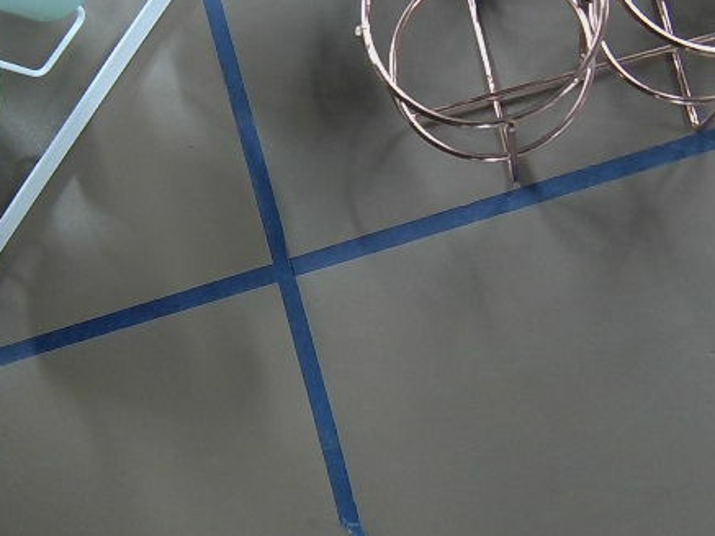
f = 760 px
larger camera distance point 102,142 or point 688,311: point 102,142
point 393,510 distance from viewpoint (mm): 378
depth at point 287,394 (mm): 394
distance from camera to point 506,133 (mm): 373
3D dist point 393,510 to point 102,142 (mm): 251
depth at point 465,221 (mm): 378
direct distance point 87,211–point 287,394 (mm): 150
